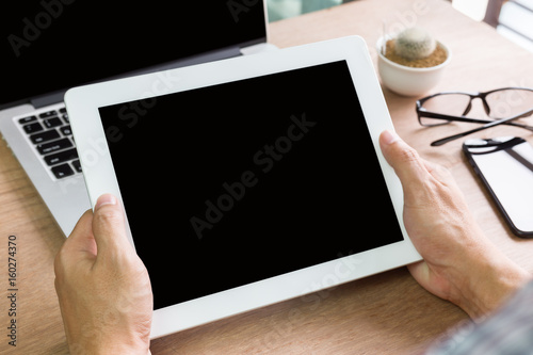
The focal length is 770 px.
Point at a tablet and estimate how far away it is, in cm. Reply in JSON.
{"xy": [247, 177], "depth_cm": 63.8}
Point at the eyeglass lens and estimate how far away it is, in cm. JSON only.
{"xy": [445, 107], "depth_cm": 82.1}
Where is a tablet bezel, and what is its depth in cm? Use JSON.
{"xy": [222, 75], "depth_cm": 64.8}
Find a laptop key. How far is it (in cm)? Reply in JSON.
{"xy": [54, 146], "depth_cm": 73.9}
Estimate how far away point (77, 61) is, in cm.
77.8
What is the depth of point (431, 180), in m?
0.670
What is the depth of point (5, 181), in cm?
74.2
